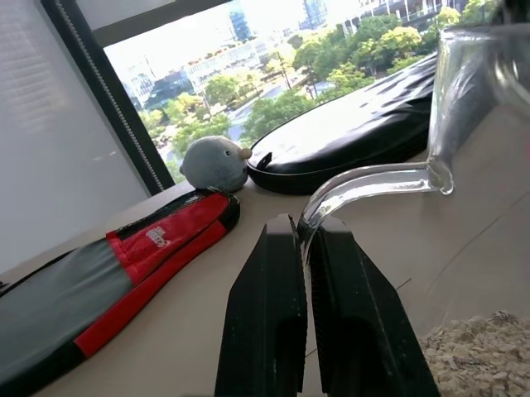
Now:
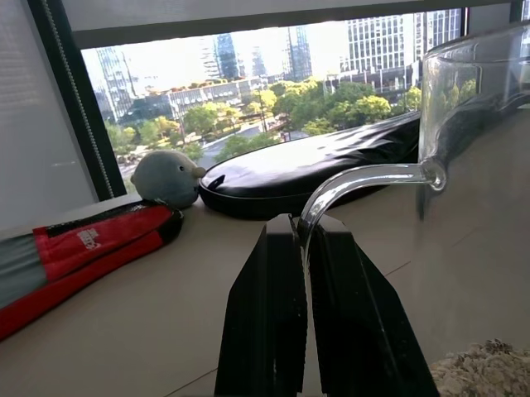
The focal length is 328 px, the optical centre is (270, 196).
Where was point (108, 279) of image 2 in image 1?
[186, 273]
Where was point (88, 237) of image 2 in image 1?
[156, 236]
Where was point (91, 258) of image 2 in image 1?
[165, 256]
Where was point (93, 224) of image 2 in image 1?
[158, 222]
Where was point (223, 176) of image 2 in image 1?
[270, 154]
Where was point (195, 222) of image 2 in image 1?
[250, 204]
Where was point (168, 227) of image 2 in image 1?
[228, 214]
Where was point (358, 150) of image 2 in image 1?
[406, 102]
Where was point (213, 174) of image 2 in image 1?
[258, 152]
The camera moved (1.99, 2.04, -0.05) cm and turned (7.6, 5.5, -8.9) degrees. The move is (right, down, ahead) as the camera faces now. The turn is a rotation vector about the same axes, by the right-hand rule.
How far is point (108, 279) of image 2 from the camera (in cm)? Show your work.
Same point in image 1: (186, 273)
Lens distortion: small
Without the rotation = (186, 273) rotated by (-7.6, -5.5, 8.9) degrees = (132, 306)
Parallax in y = 306 - 279 = 27 px
Pixels from centre = 306 - 196 = 110 px
Depth = (focal length * move down - pixels from centre * move ahead) / parallax = (328 * 2.04 - 110 * (-0.05)) / 27 = (669.12 - (-5.5)) / 27 = 674.62 / 27 = 25.0 cm
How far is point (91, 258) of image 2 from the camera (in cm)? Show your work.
Same point in image 1: (165, 256)
Lens distortion: small
Without the rotation = (165, 256) rotated by (-7.6, -5.5, 8.9) degrees = (113, 284)
Parallax in y = 284 - 258 = 26 px
Pixels from centre = 284 - 196 = 88 px
Depth = (focal length * move down - pixels from centre * move ahead) / parallax = (328 * 2.04 - 88 * (-0.05)) / 26 = (669.12 - (-4.4)) / 26 = 673.52 / 26 = 25.9 cm
